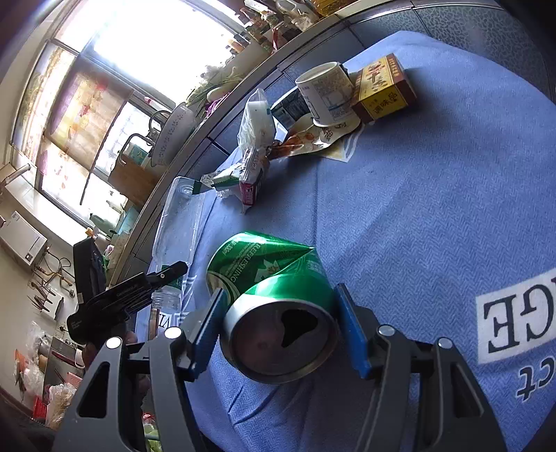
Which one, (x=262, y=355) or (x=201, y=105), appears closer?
(x=262, y=355)

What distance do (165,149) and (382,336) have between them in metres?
0.995

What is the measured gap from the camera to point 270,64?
23.78 inches

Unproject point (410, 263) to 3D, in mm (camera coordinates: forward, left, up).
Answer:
(109, -77, -16)

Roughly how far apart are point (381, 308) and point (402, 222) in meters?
0.057

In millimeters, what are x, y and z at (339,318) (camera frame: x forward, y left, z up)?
(103, -31, -43)

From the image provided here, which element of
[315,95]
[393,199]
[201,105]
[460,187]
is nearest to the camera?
[460,187]

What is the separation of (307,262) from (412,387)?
95mm

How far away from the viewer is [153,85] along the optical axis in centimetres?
98.3

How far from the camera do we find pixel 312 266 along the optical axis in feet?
0.389

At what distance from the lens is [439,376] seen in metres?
0.047

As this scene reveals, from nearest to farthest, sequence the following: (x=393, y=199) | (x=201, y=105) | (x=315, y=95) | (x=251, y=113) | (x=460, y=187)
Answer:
(x=460, y=187), (x=393, y=199), (x=315, y=95), (x=251, y=113), (x=201, y=105)

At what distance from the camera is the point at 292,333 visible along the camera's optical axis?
10.3 centimetres

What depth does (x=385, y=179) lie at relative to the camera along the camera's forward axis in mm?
147

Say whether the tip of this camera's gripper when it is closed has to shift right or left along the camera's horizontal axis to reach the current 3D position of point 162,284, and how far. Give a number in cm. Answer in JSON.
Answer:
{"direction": "left", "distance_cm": 14.4}

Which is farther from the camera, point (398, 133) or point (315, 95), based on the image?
point (315, 95)

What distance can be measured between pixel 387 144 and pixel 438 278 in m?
0.122

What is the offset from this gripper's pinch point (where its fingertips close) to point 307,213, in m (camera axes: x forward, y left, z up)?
(0.069, -0.024, 0.058)

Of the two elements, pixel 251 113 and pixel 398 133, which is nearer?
pixel 398 133

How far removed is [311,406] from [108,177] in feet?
5.678

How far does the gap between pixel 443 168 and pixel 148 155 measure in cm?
151.2

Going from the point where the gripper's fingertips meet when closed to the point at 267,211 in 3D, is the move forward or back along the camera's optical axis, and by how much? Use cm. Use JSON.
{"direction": "forward", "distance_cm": 12.1}

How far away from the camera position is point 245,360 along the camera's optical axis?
10.0cm

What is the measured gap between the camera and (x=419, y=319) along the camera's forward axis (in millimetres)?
91

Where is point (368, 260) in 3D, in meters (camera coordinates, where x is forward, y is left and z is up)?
(0.131, -0.058, -0.015)

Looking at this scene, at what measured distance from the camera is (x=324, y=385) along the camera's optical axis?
0.111 metres

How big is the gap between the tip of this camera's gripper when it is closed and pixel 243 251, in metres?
0.037
